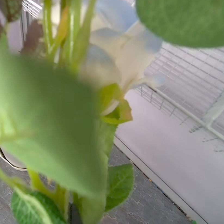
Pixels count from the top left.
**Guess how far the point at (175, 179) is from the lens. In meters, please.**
0.478 meters.

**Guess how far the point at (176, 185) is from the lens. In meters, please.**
0.484 meters.

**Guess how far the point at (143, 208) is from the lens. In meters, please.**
0.431 meters.

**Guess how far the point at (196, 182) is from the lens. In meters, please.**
0.450 meters.

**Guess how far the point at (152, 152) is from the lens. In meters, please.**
0.488 meters.

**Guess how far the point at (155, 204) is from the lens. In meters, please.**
0.445 meters.

